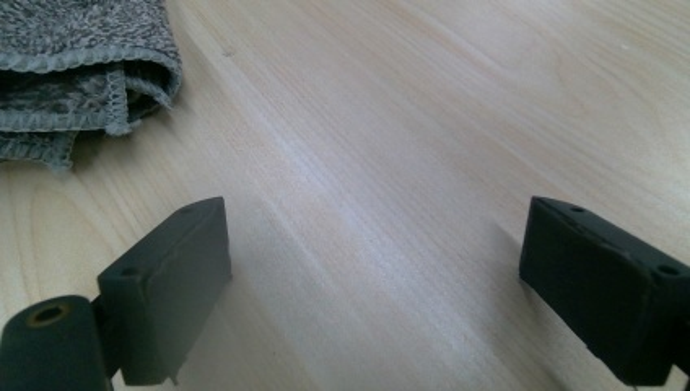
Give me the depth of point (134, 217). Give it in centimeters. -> 11 cm from the camera.
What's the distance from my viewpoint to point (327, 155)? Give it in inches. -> It's roughly 5 in from the lens.
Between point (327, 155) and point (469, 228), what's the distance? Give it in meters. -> They're about 0.05 m apart.
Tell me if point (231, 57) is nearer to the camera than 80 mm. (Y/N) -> N.
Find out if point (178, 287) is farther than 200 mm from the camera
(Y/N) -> N.
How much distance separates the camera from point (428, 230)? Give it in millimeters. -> Around 106 mm.
